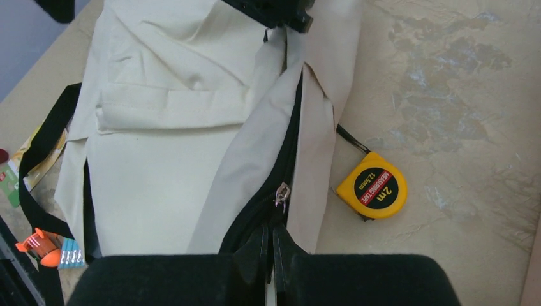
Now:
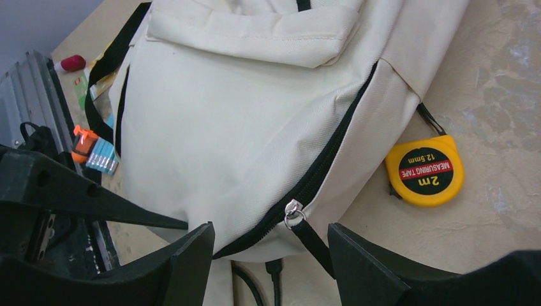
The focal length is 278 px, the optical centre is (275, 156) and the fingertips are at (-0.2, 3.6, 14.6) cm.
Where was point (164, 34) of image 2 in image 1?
[123, 124]
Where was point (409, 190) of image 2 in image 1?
[371, 209]
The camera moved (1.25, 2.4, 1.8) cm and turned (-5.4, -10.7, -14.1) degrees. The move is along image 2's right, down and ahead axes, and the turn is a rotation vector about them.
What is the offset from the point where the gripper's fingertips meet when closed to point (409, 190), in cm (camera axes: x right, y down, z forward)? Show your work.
Same point in image 1: (371, 209)
Lens distortion: small
Corrected for the turn = (371, 209) rotated by (5.4, 10.7, 14.1) degrees = (417, 215)
Disparity in y = 215 - 190 = 25 px
Pixels from centre = 215 - 156 = 59 px
Depth = (focal length × move down - pixels from centre × move ahead) / disparity = (278 × 2.4 - 59 × 1.8) / 25 = (667.2 - 106.2) / 25 = 561 / 25 = 22.4 cm
Right of the camera = (x - centre x) × depth / focal length = (409 - 275) × 22.4 / 278 = 10.8 cm
Down from the camera = (y - centre y) × depth / focal length = (190 - 156) × 22.4 / 278 = 2.7 cm
From the fingertips = (right, down, depth) - fingertips = (10.8, 2.7, 22.4) - (-0.2, 3.6, 14.6) = (11.0, -0.9, 7.8) cm
Would closing now pinch that exact spot? no
